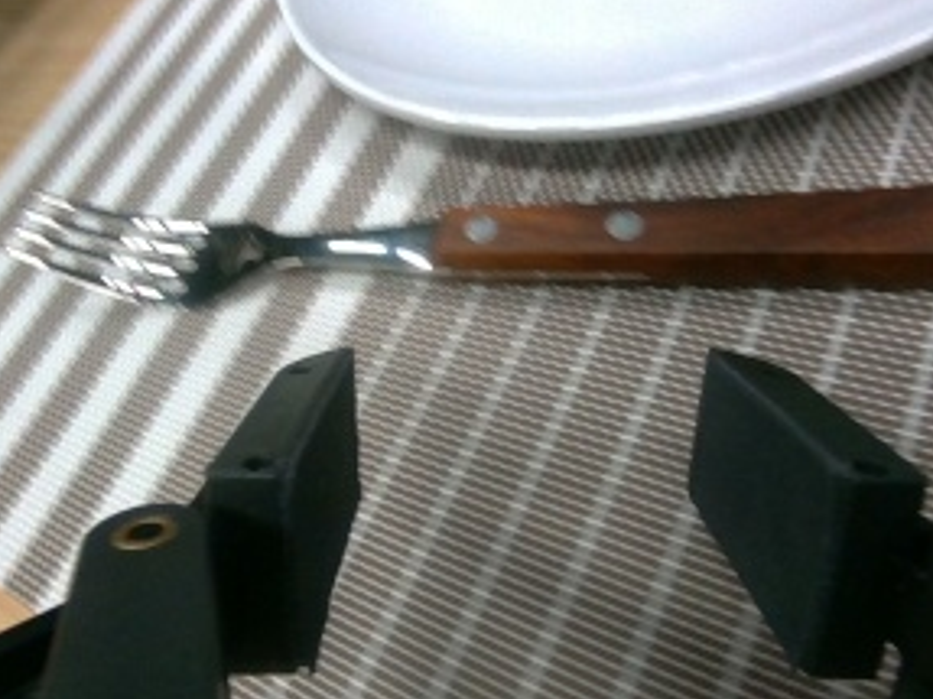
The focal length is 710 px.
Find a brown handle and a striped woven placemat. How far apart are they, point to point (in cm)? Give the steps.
Brown handle: pixel (905, 235), depth: about 10.7 cm
Striped woven placemat: pixel (547, 638), depth: about 10.7 cm
Gap across the image: about 8.2 cm
Depth gap = 10.7 - 10.7 = 0.0 cm
Straight-line distance = sqrt(gap across the image^2 + depth gap^2) = sqrt(8.2^2 + 0.0^2) = 8.2 cm
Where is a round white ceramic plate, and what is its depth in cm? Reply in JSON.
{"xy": [518, 60], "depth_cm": 15.9}
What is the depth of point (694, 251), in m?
0.118
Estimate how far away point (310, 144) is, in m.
0.178
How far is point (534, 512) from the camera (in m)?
0.117
